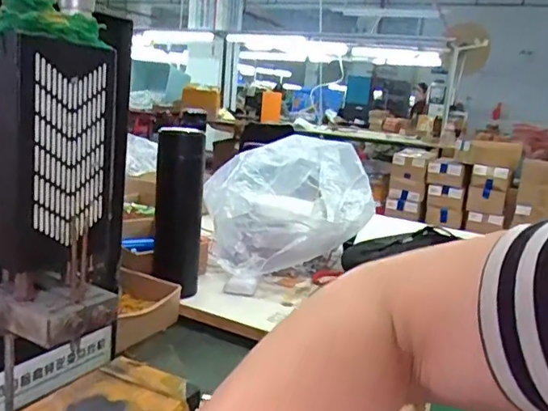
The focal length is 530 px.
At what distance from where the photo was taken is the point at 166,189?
738 millimetres

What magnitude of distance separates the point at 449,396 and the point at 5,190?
0.252 metres

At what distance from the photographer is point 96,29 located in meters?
0.320

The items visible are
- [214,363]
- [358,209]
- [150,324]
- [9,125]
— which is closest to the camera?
[9,125]

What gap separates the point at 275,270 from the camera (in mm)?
829

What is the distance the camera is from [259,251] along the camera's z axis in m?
0.859

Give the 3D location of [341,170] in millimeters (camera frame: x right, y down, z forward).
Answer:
(109, -57, 863)

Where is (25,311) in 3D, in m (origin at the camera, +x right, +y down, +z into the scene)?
(-0.144, 0.061, 0.308)

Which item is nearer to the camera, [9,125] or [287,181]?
[9,125]

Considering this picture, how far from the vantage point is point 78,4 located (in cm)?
31.2

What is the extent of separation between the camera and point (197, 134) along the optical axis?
723 millimetres

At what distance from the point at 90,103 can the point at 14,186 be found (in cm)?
6.6

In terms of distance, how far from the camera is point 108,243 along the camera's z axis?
52.1 cm

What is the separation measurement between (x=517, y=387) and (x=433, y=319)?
4.9cm

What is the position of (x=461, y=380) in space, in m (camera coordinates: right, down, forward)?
(0.085, 0.079, 0.241)

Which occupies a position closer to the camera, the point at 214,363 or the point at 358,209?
the point at 214,363

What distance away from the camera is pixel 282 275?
86.5 cm

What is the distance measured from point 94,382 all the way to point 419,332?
0.253m

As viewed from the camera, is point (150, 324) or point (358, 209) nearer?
point (150, 324)

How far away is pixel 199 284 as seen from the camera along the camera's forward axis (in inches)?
31.52

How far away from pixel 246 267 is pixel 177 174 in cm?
18.5

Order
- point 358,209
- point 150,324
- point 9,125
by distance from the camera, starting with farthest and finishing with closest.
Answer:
point 358,209
point 150,324
point 9,125

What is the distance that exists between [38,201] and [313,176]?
653mm
